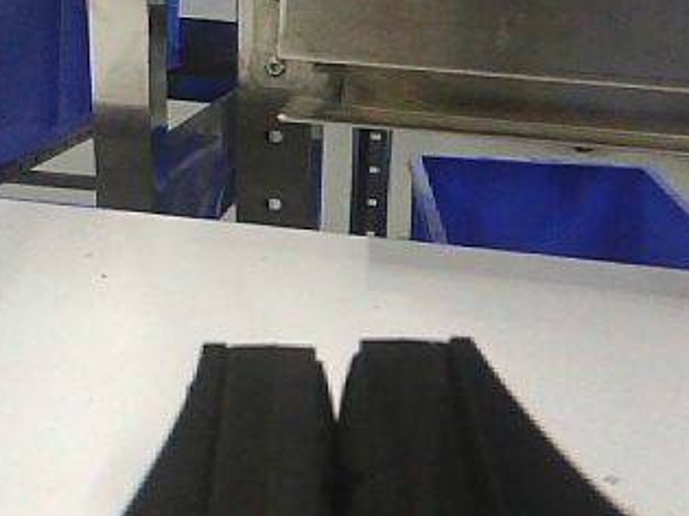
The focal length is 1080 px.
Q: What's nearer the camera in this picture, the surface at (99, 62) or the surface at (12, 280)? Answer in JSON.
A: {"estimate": "surface at (12, 280)"}
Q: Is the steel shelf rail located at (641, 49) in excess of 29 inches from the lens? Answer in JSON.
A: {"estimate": false}
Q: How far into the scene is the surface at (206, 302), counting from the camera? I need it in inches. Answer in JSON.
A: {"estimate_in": 20.7}
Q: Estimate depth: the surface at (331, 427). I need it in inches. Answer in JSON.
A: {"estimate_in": 3.9}
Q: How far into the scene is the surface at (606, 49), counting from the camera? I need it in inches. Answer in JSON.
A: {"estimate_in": 19.4}
